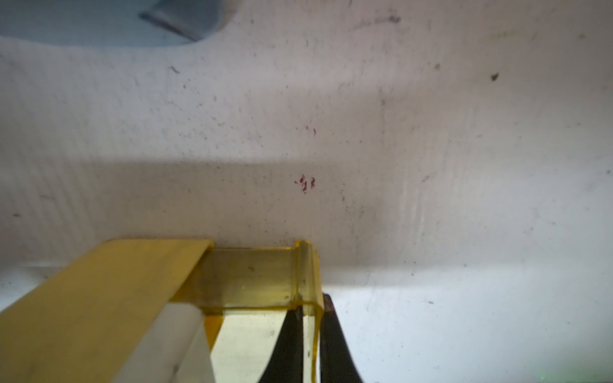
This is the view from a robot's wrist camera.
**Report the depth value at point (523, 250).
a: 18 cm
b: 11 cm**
b

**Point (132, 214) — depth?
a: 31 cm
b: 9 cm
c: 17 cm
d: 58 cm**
b

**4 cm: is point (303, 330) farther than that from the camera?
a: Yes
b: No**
a

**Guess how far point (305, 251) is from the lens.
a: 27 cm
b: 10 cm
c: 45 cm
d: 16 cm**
b

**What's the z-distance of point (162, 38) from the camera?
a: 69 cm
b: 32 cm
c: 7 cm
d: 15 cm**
c

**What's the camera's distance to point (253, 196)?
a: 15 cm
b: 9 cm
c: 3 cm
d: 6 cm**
b

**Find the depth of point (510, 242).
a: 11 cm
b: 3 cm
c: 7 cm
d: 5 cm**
a

